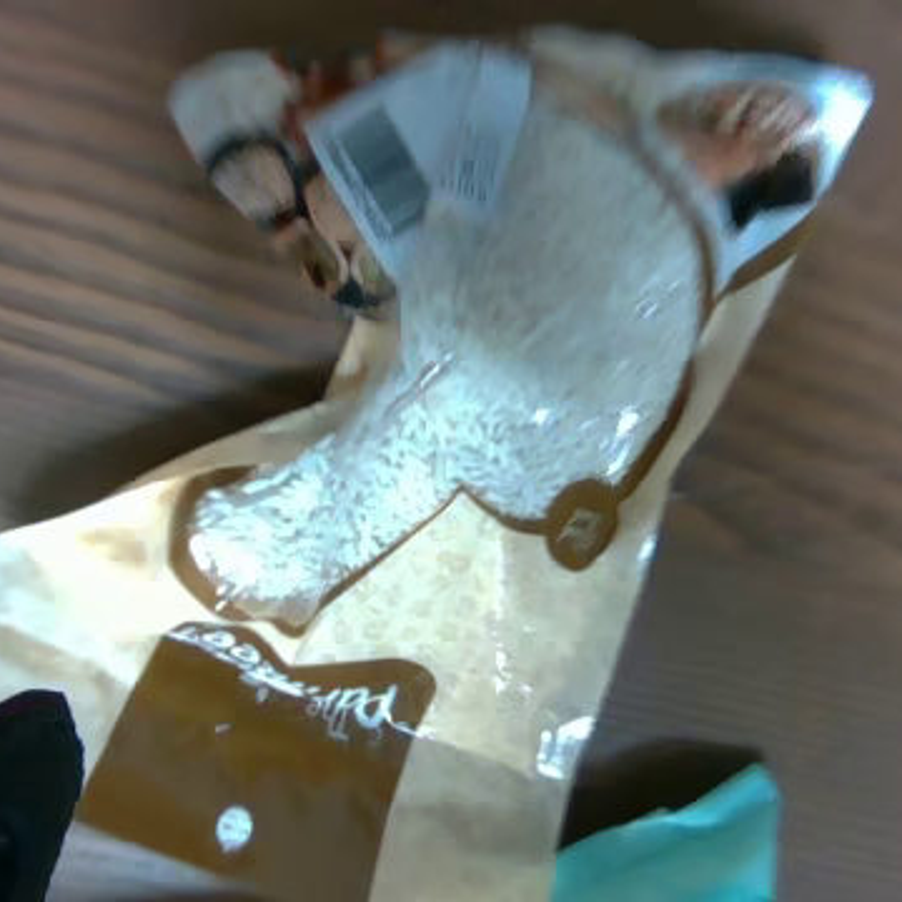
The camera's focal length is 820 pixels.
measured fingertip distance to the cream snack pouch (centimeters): 9.8
